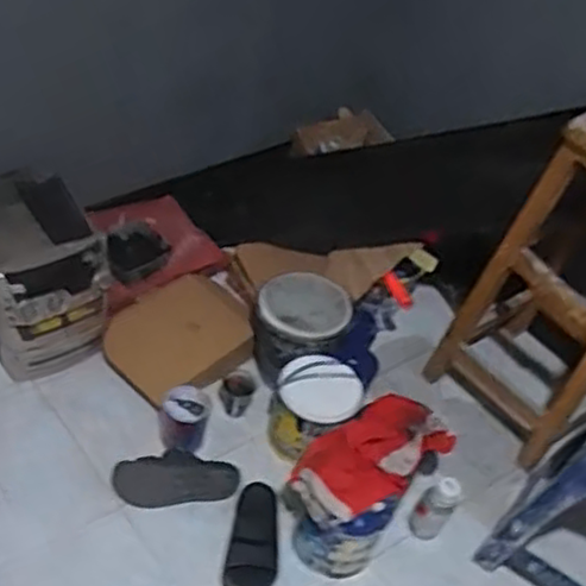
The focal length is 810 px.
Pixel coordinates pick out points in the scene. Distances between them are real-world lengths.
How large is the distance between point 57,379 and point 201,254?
22.13 inches

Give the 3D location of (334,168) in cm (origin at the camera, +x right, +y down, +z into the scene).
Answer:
(10.6, -33.6, 238.2)

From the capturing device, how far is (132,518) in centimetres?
176.3

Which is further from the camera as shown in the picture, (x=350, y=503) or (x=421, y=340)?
(x=421, y=340)

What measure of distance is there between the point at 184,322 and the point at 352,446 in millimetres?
545

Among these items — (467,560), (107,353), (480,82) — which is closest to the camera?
(467,560)

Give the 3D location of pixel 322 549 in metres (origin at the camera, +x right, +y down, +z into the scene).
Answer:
(0.063, 0.538, 1.671)

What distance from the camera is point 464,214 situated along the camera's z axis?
2.13m

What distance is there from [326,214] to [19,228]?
0.86 m

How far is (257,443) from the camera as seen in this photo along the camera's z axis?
6.457 ft

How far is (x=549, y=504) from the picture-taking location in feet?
5.43

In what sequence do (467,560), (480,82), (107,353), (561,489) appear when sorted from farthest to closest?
(480,82) → (107,353) → (467,560) → (561,489)

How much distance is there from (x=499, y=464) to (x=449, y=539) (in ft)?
0.94

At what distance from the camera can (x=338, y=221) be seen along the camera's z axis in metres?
2.34

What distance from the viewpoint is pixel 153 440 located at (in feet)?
6.27

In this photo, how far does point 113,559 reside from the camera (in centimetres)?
169.1

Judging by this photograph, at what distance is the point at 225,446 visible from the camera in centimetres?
195.9

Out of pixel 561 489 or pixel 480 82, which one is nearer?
pixel 561 489

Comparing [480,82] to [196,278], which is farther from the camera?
[480,82]

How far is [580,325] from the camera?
72.73 inches

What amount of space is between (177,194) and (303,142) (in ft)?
1.57

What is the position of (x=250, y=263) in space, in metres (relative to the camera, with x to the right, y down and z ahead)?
(-0.127, -0.078, 2.353)

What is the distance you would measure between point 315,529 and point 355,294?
2.368 ft
